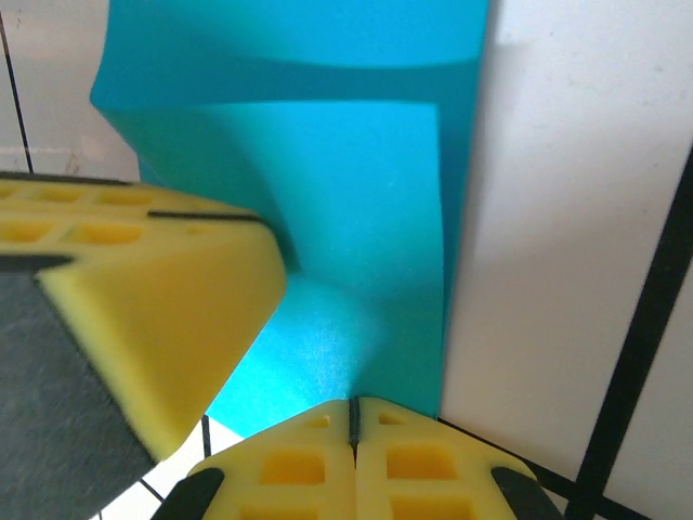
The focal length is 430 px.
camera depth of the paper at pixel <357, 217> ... 0.079 m.
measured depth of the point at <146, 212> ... 0.079 m.
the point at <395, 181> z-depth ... 0.073 m.
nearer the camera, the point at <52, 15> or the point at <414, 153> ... The point at <414, 153>.
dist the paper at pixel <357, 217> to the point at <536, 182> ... 0.031 m.
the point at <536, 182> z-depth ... 0.061 m.
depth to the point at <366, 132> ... 0.073 m.
